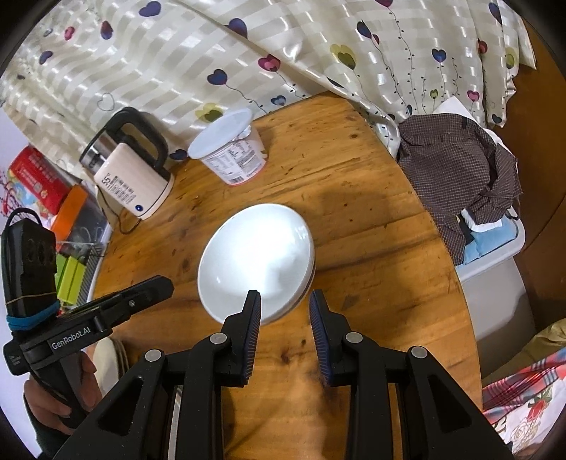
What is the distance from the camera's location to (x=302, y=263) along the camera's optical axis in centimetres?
16.0

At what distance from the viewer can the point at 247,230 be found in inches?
8.23

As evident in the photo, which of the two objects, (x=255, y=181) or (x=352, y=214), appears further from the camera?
(x=255, y=181)

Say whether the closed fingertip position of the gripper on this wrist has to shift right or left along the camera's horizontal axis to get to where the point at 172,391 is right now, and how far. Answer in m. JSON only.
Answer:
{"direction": "left", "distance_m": 0.044}

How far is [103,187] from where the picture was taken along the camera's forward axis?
36.1 centimetres

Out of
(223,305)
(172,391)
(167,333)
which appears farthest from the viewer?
(167,333)

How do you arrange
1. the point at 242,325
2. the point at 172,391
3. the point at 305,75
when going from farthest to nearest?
the point at 305,75, the point at 242,325, the point at 172,391

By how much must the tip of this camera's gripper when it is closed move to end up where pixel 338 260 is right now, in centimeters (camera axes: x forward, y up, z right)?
(8.2, 1.6, 5.4)

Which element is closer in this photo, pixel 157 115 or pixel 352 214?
pixel 352 214

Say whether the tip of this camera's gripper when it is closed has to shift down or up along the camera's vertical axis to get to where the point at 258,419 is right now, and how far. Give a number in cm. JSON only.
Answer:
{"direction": "down", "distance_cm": 13.9}

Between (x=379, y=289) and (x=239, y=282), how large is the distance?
127 mm

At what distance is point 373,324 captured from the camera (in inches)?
6.57

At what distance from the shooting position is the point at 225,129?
28.5cm

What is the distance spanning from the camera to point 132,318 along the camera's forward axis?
0.309 metres

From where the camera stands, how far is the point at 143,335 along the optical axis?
27.8 cm

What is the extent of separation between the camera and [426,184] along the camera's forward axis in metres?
0.437

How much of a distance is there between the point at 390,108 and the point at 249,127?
1.317 ft

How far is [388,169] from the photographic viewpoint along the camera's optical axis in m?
0.238

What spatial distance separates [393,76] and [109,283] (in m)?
0.855

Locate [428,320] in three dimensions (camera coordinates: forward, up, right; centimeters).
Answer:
(14.5, -6.8, 12.4)

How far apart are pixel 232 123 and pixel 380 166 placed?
21.7 centimetres

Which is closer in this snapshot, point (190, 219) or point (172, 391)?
point (172, 391)

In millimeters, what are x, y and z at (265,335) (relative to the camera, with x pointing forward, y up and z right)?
(204, -96, -18)

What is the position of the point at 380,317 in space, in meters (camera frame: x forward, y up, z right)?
(0.167, -0.067, 0.085)

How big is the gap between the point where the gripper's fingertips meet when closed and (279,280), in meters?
0.045

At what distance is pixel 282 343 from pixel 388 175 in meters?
0.222

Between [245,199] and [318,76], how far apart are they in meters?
0.276
